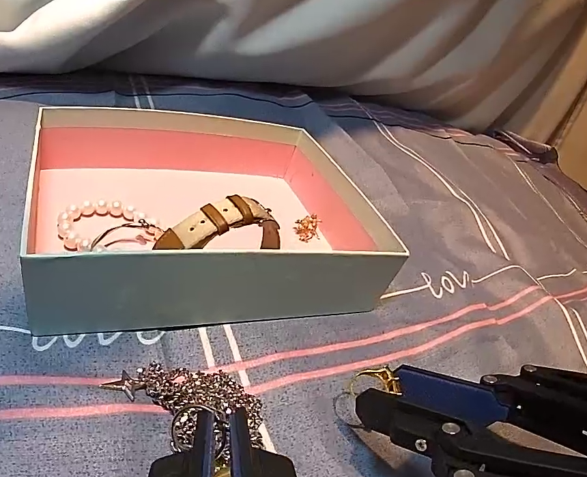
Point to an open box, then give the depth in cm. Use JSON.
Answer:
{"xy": [203, 284], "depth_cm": 18.1}

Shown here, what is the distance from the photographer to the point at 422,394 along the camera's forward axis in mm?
174

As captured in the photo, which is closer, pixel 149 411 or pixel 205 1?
pixel 149 411

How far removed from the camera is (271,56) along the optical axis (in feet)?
1.343

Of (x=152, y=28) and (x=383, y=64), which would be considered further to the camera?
(x=383, y=64)

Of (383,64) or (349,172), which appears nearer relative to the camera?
(349,172)

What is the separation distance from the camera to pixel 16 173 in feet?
0.780

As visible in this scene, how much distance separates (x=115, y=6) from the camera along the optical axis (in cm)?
26.7

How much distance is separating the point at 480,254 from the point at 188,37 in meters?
0.341

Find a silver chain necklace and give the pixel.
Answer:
(203,393)

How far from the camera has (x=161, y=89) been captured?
1.342 ft

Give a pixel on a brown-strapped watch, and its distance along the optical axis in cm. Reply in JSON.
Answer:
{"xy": [223, 223], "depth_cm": 18.2}

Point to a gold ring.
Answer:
(374, 383)

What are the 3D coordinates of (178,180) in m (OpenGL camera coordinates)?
(-0.081, 0.043, -0.294)

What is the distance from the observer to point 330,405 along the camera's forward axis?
18.8 cm

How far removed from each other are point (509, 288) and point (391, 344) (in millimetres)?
164

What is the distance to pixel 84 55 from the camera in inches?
13.89

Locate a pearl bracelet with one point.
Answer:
[93,215]

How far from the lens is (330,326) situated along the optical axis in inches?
9.14

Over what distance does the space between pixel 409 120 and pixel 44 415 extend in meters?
0.603

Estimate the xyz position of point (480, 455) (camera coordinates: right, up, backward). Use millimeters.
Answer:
(61, -63, -109)

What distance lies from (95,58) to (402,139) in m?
0.375
